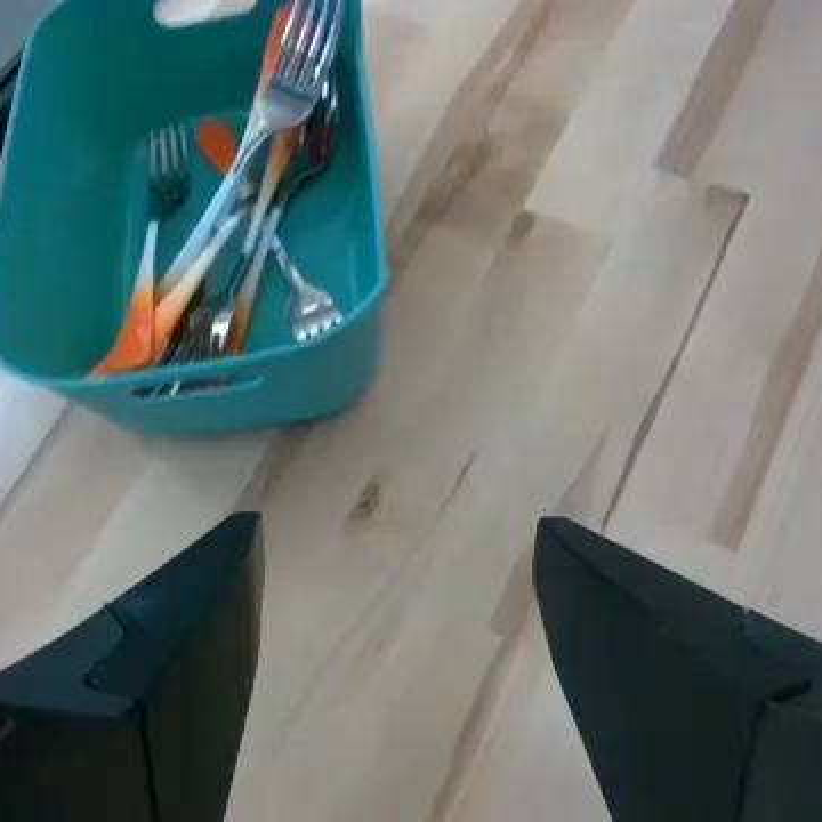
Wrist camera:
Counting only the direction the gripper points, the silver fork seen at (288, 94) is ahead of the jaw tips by 0.25 m.
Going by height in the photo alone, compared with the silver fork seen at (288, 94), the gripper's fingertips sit lower.
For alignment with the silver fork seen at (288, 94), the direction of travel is left.
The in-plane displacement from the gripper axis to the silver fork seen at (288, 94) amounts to 0.03 m to the left and 0.08 m up.
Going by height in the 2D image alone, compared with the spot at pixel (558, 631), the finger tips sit higher.
